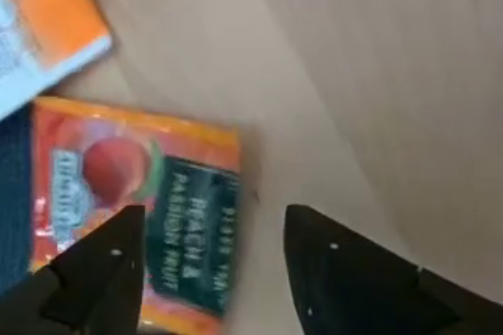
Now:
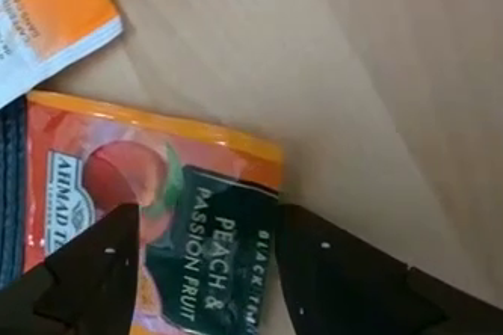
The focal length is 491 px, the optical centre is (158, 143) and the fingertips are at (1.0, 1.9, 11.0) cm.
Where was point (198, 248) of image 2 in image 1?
[176, 225]
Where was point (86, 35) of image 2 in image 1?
[82, 49]
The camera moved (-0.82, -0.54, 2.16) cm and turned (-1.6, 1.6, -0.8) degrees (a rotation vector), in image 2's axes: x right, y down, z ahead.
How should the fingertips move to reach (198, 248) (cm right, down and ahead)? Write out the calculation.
Match in image 1: (176, 225)
Lens distortion: small
Without the rotation = (176, 225) rotated by (1.6, -1.6, 0.8) degrees = (161, 211)
Disparity in x = 161 - 198 = -37 px
Pixels from centre = 161 - 158 = 3 px
Depth = (focal length * move right - pixels from centre * move ahead) / disparity = (491 * (-0.82) - 3 * 2.16) / (-37) = (-402.62 - 6.48) / (-37) = -409.1 / (-37) = 11.1 cm
Right of the camera = (x - centre x) * depth / focal length = (198 - 158) * 11.1 / 491 = 0.9 cm
Down from the camera = (y - centre y) * depth / focal length = (248 - 143) * 11.1 / 491 = 2.4 cm
Offset = (right, down, depth) - fingertips = (0.9, 2.4, 11.1) - (1.0, 1.9, 11.0) = (-0.1, 0.5, 0.1) cm
Between the fingers? yes
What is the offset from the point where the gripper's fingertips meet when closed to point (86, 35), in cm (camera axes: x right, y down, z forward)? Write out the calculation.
Match in image 1: (82, 49)
Lens distortion: small
Without the rotation = (82, 49) rotated by (1.6, -1.6, 0.8) degrees = (69, 33)
Disparity in x = 69 - 86 = -17 px
Pixels from centre = 69 - 158 = -89 px
Depth = (focal length * move right - pixels from centre * move ahead) / disparity = (491 * (-0.82) - (-89) * 2.16) / (-17) = (-402.62 - (-192.24)) / (-17) = -210.38 / (-17) = 12.4 cm
Right of the camera = (x - centre x) * depth / focal length = (86 - 158) * 12.4 / 491 = -1.8 cm
Down from the camera = (y - centre y) * depth / focal length = (35 - 143) * 12.4 / 491 = -2.7 cm
Offset = (right, down, depth) - fingertips = (-1.8, -2.7, 12.4) - (1.0, 1.9, 11.0) = (-2.8, -4.6, 1.4) cm
Between the fingers? no
